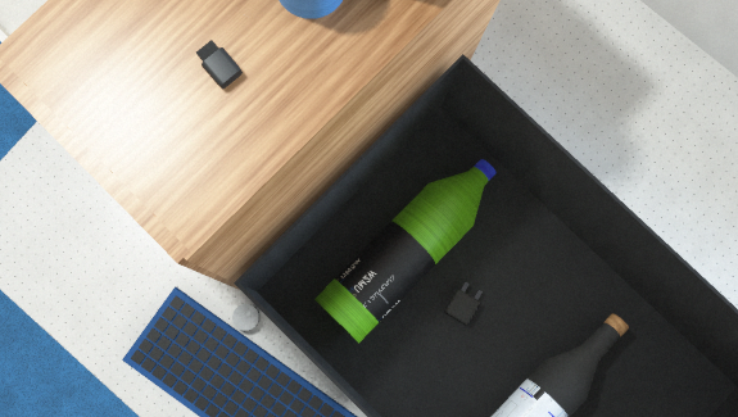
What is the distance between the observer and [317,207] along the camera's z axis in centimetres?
98.7

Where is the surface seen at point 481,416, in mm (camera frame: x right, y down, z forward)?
(163, 300, 1148)

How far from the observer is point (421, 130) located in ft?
3.97

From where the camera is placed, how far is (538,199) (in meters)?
1.20

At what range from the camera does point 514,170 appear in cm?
118.1

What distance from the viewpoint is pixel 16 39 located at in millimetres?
740

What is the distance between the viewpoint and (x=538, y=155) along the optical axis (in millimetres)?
1063

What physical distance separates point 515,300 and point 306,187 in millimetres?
415

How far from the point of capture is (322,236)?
3.868 feet

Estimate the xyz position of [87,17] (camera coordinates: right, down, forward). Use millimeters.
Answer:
(-265, -181, 746)

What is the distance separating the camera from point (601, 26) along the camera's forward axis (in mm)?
1249

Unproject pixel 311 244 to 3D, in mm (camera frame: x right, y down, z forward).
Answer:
(-86, 53, 1176)

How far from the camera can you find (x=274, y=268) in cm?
111.4
